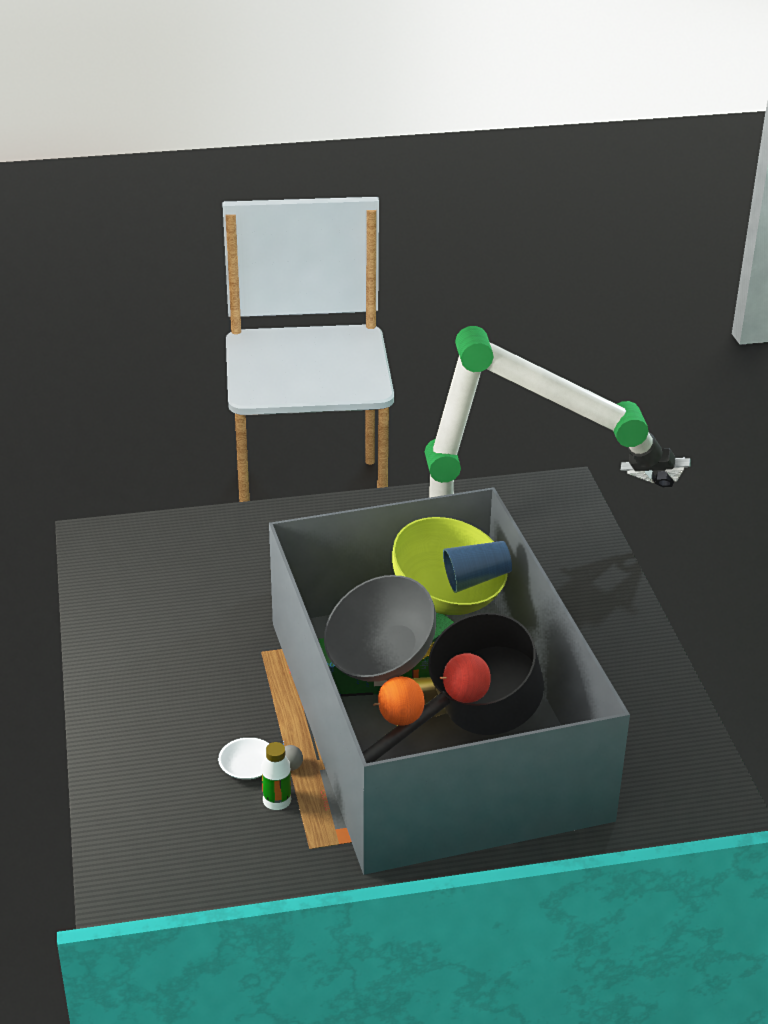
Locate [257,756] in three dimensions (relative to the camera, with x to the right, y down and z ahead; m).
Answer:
(-0.201, 0.389, 2.592)

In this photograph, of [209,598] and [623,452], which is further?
[623,452]

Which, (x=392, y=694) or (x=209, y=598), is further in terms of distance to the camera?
(x=209, y=598)

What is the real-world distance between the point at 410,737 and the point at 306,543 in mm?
385

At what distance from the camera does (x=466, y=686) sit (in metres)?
2.459

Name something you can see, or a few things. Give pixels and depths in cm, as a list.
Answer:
- cup (476, 564): 266.9 cm
- pot (505, 687): 259.9 cm

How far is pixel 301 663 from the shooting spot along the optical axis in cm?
264.0

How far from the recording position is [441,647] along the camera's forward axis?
2.591 m

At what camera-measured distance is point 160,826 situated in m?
2.473

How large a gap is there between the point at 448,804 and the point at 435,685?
0.224 meters

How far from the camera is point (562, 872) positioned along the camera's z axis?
83.96 inches

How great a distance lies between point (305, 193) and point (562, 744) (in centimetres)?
440.9

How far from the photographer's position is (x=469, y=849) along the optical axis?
2.432m

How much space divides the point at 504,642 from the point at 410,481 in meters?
2.193

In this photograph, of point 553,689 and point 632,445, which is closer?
point 553,689

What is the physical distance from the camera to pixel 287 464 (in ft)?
15.981

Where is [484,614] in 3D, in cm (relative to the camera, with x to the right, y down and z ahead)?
(15.9, 16.2, 258.3)

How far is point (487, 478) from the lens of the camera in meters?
3.243
